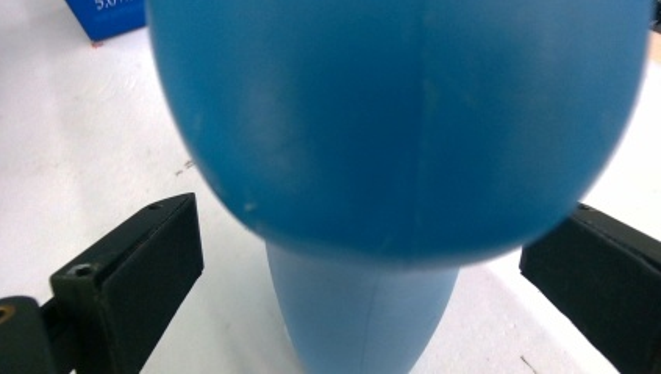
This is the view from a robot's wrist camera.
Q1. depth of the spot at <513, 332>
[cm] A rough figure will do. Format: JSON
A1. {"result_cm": 16}

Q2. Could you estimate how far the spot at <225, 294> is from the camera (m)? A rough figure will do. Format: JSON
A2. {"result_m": 0.17}

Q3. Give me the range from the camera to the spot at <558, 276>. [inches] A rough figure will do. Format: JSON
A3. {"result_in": 3}

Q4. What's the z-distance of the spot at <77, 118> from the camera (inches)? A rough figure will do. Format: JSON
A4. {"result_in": 10}

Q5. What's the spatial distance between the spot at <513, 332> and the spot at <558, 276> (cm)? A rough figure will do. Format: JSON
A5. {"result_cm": 9}

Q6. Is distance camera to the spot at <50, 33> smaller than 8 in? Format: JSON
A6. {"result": false}

